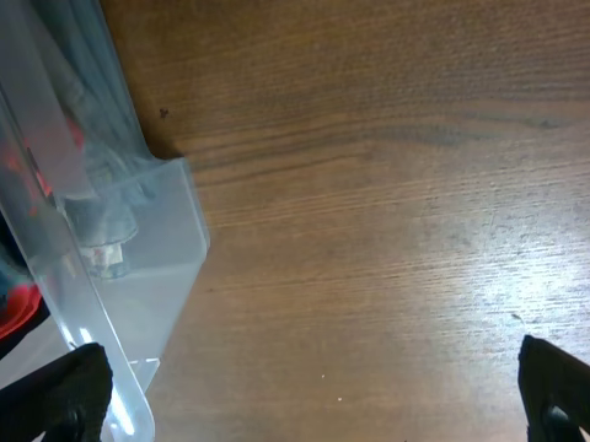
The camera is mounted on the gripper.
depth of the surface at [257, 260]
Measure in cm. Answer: Around 25.4 cm.
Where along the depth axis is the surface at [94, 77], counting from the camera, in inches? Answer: Around 8.5 in.
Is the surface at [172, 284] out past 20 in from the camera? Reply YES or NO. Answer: NO.
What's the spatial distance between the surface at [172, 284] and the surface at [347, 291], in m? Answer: Around 0.114 m.
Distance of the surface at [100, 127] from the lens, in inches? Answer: Around 8.6 in.
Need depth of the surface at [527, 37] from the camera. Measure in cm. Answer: Around 19.2 cm.
